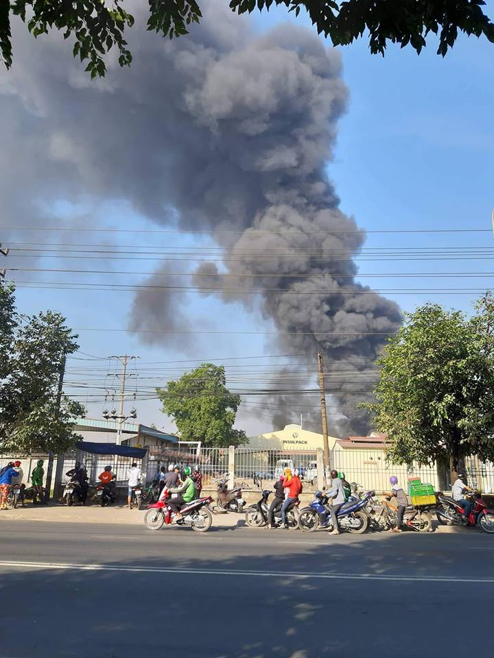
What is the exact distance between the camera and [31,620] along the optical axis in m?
4.70

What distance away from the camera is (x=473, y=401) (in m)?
16.6

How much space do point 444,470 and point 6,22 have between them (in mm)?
21495

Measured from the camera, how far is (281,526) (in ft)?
44.2

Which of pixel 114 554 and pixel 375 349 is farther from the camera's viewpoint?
pixel 375 349

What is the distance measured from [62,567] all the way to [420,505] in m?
10.2

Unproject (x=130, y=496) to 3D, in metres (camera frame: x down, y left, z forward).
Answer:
(5.72, 3.99, 18.02)

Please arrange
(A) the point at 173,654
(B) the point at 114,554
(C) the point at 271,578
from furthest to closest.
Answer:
(B) the point at 114,554
(C) the point at 271,578
(A) the point at 173,654

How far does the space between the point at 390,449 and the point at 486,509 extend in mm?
5388

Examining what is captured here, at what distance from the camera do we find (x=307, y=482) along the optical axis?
2028 centimetres

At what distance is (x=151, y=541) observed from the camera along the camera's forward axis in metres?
10.0

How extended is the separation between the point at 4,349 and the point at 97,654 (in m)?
16.0

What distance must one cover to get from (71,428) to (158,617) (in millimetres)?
14812

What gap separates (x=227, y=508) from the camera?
1666 cm

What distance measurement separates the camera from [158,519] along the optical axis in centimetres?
1255

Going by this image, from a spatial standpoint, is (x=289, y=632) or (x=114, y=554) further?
(x=114, y=554)

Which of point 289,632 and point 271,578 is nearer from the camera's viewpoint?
point 289,632

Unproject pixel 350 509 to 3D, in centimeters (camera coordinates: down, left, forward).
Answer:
(414, -237, 1209)

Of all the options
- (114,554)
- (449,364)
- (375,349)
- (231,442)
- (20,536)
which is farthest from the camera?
(231,442)

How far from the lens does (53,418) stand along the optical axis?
696 inches

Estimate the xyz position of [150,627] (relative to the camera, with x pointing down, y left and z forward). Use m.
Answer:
(2.57, 0.83, 4.54)

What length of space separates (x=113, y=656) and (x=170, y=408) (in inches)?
2244

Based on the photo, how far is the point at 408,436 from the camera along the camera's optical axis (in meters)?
17.3
